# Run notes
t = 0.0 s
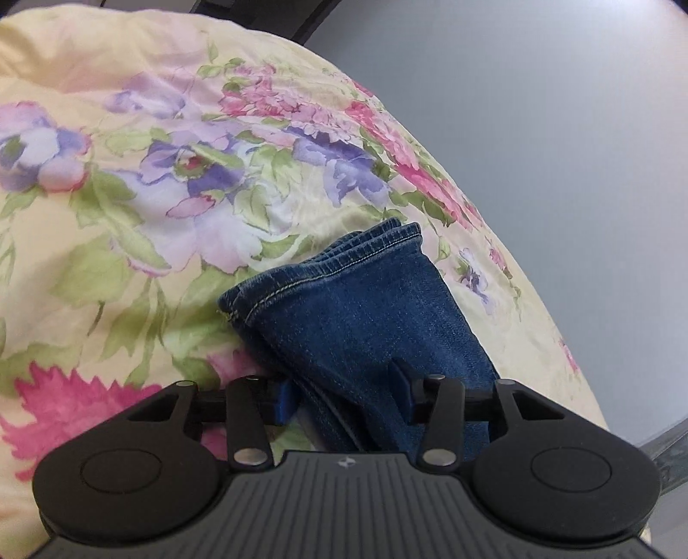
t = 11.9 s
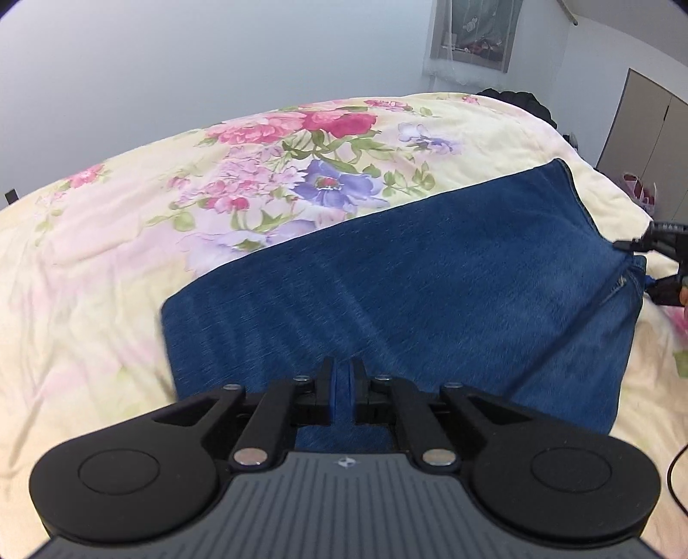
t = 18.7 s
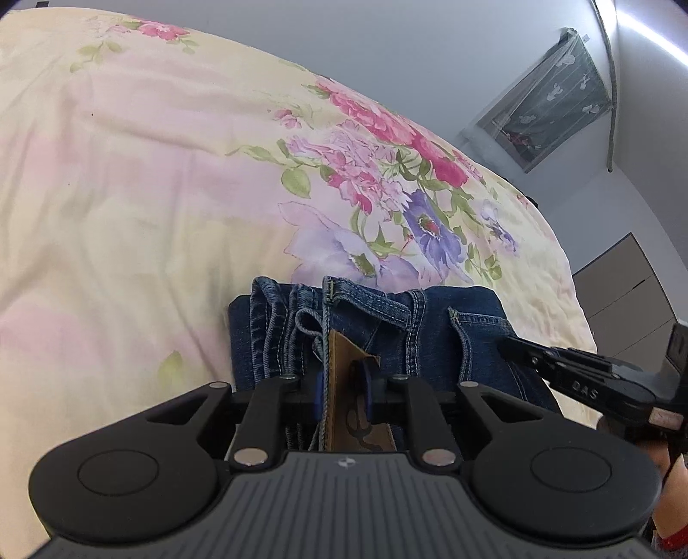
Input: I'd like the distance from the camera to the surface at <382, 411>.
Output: Depth: 96 millimetres.
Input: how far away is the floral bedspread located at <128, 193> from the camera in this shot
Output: That's 154 millimetres.
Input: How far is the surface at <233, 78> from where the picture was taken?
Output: Approximately 276 millimetres.
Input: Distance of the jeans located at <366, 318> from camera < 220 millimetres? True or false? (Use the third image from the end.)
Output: True
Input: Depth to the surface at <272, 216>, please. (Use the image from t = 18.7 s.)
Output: I'd estimate 213 millimetres.
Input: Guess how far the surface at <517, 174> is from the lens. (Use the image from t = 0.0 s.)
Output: That's 1452 millimetres.
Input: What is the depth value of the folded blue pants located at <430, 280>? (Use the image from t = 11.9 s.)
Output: Around 262 millimetres.
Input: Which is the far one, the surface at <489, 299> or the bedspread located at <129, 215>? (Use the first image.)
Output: The surface at <489, 299>, by depth.
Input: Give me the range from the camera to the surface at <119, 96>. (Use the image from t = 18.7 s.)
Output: The depth is 172 millimetres.
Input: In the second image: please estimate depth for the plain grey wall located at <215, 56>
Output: That's 1148 millimetres.
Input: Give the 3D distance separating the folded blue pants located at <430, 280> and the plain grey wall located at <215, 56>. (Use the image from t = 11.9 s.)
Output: The distance is about 1568 millimetres.
